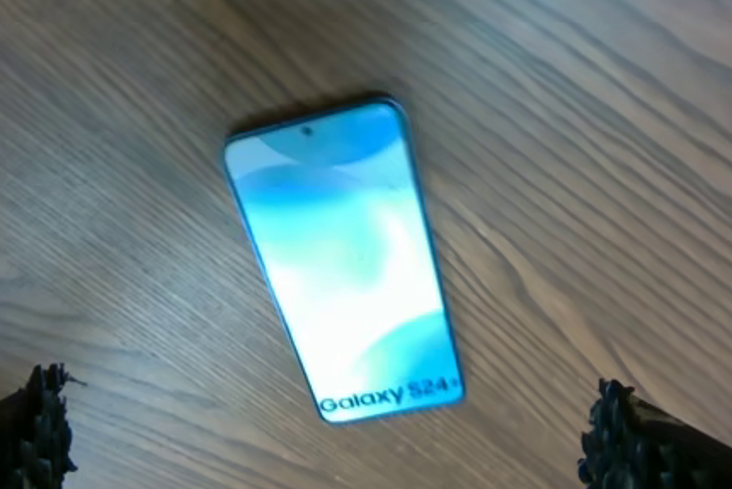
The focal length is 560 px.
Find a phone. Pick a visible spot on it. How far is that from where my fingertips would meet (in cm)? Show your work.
Where the fingertips would meet: pixel (329, 416), depth ≈ 9.5 cm
Phone: pixel (320, 167), depth ≈ 22.3 cm
Ahead = object depth − fingertip depth = 22.3 − 9.5 = 12.8 cm
Right of the fingertips ≈ -0.5 cm
Down from the fingertips ≈ -5.5 cm
Distance = √(ahead² + right² + down²) = √(12.8² + (-0.5)² + (-5.5)²) = 13.9 cm
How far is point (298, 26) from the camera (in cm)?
20.9
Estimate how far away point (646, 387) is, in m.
0.279
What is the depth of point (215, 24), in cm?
20.9
